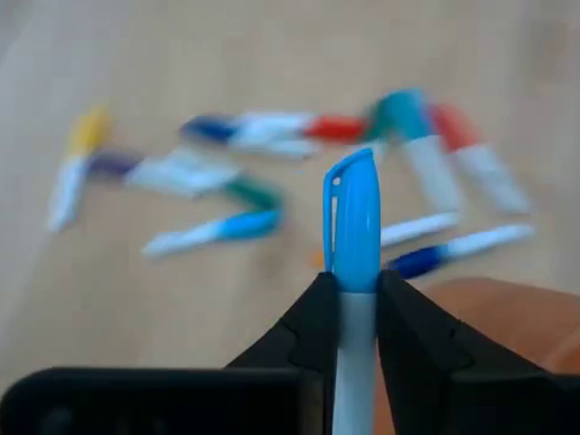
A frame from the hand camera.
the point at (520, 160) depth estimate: 10 inches.
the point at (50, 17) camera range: 13 inches.
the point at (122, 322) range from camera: 10 inches.
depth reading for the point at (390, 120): 11 inches.
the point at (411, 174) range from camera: 11 inches.
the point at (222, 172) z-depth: 11 inches.
